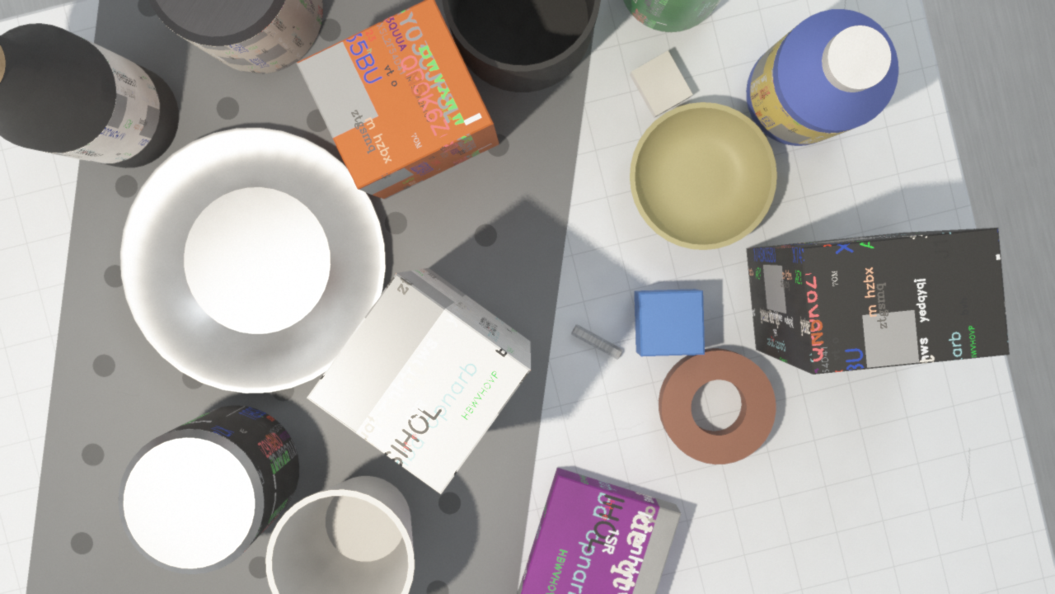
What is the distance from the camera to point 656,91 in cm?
74.4

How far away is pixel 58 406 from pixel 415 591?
0.237m

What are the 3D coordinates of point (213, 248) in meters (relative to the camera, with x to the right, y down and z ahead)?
(-0.183, -0.028, 0.755)

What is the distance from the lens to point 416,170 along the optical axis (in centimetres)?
68.0

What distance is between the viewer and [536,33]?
751 mm

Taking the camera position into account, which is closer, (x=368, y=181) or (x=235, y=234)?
(x=368, y=181)

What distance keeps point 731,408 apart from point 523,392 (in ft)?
0.402

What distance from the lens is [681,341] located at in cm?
72.6

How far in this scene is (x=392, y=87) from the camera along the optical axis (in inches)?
24.92

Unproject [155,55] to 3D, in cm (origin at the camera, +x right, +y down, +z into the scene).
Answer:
(-21.7, -14.0, 75.6)

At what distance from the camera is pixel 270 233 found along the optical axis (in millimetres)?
755

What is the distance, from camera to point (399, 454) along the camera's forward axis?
578mm

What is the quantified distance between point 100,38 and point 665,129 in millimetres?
332

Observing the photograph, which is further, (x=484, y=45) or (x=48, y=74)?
(x=484, y=45)

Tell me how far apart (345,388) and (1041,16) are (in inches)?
49.03

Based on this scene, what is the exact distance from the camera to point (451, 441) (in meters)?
0.577

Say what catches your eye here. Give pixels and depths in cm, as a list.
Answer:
- bottle (822, 78): 63.6 cm
- cup (344, 542): 76.1 cm

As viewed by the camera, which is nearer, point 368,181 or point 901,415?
point 368,181
